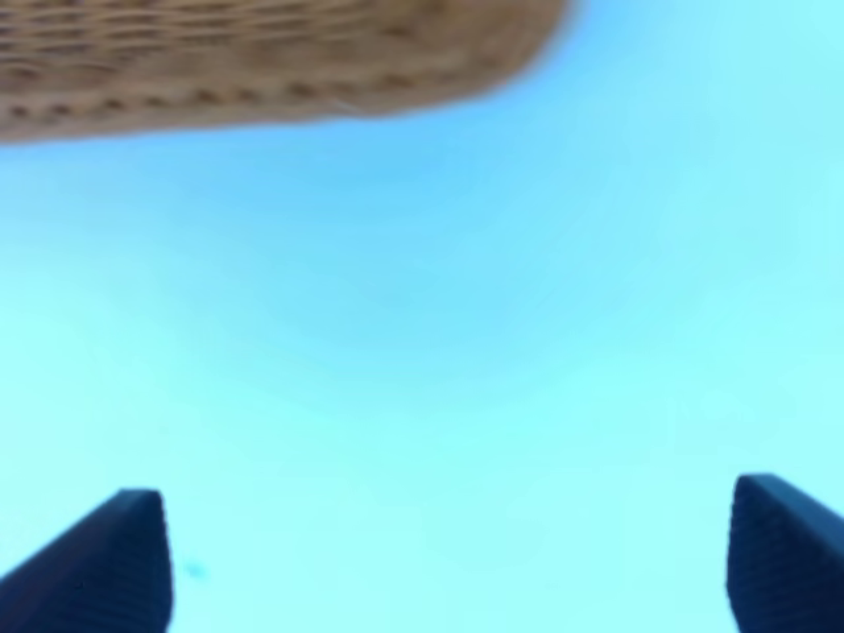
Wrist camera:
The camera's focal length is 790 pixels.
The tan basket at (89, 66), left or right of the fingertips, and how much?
11.8cm to the left.
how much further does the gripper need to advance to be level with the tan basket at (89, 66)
About 19.1cm.
